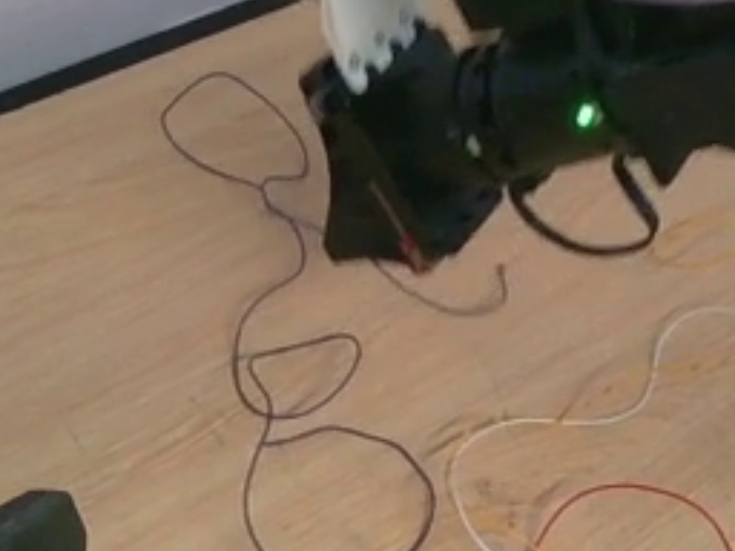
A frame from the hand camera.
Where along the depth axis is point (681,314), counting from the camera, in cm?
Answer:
63.7 centimetres.
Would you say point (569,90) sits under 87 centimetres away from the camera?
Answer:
Yes.
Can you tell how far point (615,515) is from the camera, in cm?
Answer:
54.5 centimetres.
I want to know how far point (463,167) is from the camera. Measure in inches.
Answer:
18.1 inches.
